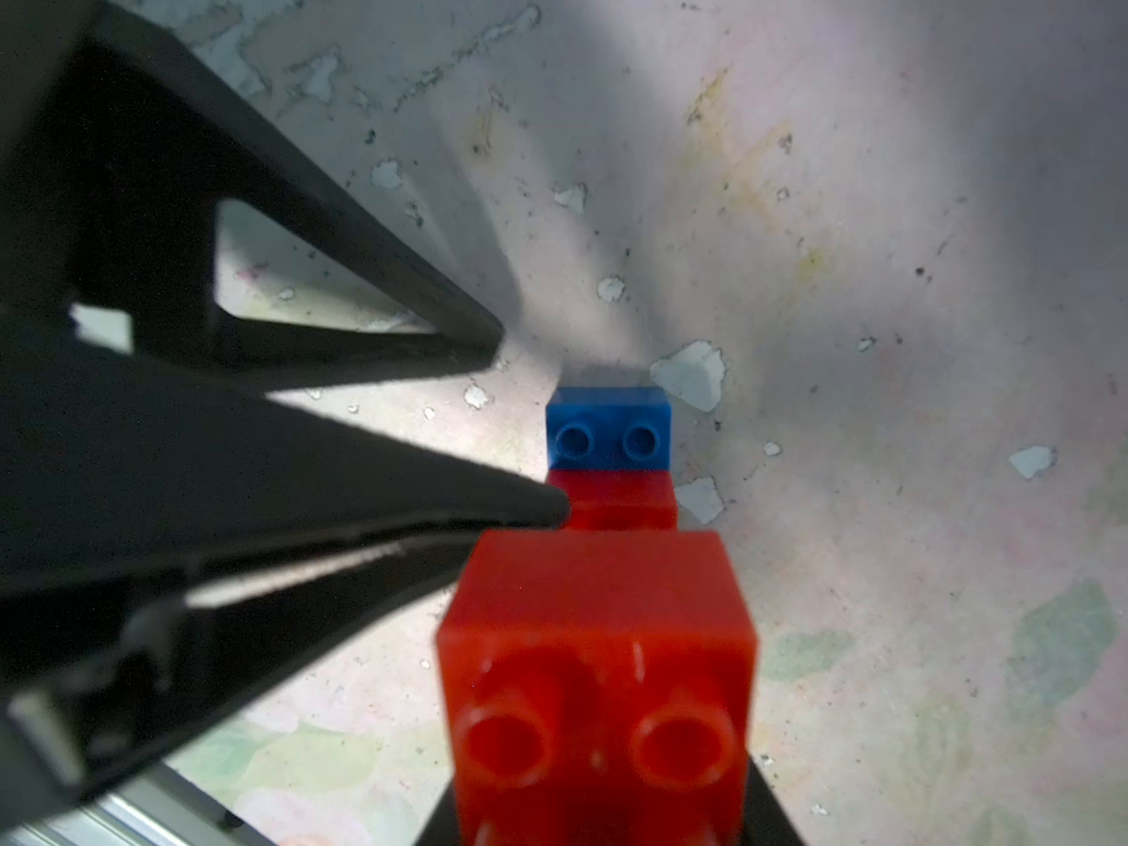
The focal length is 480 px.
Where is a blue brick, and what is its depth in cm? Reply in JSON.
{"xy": [607, 427], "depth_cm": 12.1}
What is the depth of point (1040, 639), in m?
0.15
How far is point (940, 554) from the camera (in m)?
0.14
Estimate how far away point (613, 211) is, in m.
0.12
